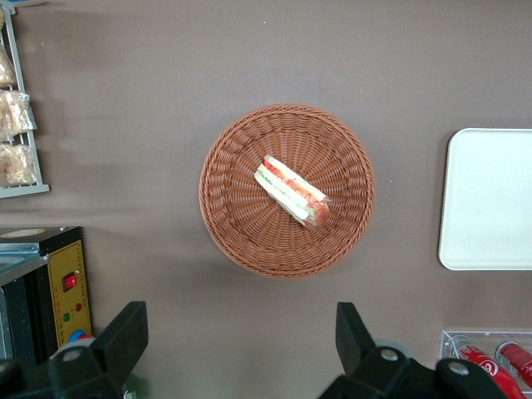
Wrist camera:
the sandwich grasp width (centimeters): 5.3
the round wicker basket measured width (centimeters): 29.4
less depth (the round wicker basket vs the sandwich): sandwich
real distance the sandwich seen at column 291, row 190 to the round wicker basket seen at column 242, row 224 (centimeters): 14.5
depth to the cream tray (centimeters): 60.0
